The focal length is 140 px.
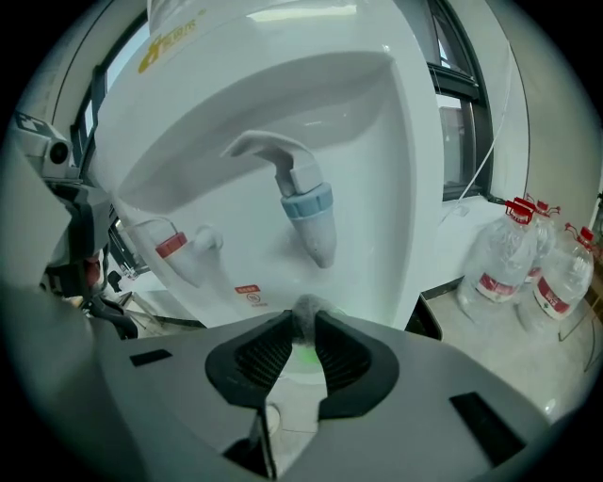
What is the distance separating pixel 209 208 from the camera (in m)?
0.124

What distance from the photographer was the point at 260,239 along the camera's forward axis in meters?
0.135

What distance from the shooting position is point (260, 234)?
0.133m

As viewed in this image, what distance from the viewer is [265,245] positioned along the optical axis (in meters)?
0.138

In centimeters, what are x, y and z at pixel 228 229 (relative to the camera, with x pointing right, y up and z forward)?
(-7.5, 1.1, 13.2)

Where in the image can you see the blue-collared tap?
(310, 215)

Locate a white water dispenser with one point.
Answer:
(283, 104)

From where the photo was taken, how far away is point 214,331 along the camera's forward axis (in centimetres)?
6.2

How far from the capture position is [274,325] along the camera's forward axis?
81 millimetres

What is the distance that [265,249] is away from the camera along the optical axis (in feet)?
0.458

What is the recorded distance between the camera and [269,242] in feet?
0.447

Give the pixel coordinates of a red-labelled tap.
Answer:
(179,249)
